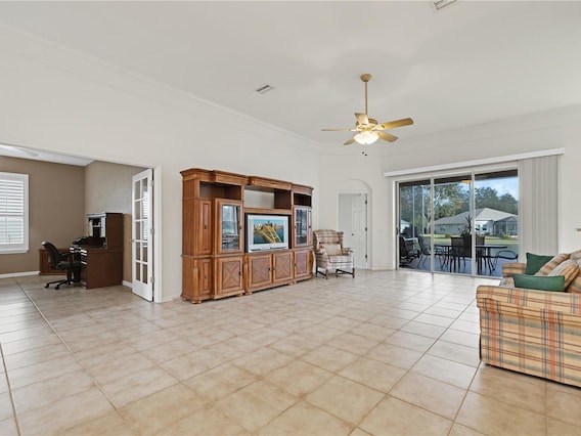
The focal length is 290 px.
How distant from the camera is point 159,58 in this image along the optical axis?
12.6 ft

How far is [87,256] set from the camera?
224 inches

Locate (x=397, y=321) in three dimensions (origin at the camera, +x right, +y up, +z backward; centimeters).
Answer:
(132, -127, -353)

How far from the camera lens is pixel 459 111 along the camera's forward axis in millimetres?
5340

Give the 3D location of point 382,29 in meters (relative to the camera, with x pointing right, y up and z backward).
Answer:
(1.00, 2.04, -3.12)

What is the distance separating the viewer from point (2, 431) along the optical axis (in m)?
1.79

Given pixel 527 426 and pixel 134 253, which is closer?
pixel 527 426

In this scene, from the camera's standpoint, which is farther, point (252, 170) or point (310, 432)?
point (252, 170)

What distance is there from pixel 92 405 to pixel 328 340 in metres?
1.98

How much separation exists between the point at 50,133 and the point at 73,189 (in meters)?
5.29

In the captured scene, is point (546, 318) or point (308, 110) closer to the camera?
point (546, 318)

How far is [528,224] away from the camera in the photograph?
17.9 feet

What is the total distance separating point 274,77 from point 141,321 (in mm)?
3702

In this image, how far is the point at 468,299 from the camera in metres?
4.53

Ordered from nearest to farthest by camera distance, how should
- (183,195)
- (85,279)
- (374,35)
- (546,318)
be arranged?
(546,318) < (374,35) < (183,195) < (85,279)

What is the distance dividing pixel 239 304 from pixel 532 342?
348 centimetres

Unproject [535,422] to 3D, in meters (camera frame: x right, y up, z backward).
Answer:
(1.49, -1.24, -1.71)

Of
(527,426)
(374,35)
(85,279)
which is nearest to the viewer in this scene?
(527,426)

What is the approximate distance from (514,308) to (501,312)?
0.33ft

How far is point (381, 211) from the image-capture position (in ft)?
24.8

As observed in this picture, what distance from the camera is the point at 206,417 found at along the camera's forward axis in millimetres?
1853

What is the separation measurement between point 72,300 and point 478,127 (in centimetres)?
827

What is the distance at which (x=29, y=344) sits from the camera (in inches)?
121
